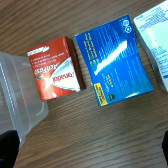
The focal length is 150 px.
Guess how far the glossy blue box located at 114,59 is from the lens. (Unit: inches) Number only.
8.3

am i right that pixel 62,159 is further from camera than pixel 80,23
yes

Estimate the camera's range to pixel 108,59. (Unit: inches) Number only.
8.3

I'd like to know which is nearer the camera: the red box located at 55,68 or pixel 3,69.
pixel 3,69

